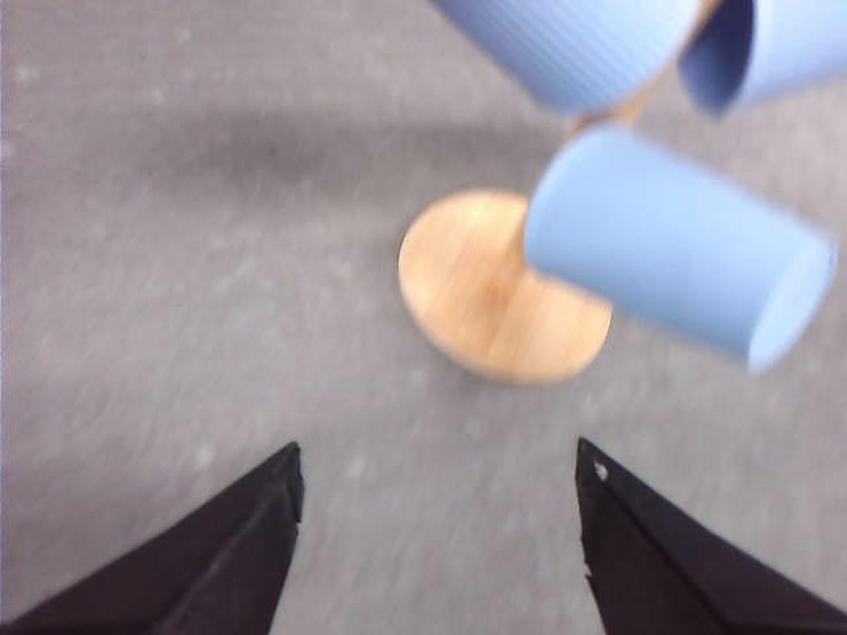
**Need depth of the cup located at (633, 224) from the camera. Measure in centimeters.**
24.6 cm.

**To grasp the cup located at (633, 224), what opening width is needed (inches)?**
2.6 in.

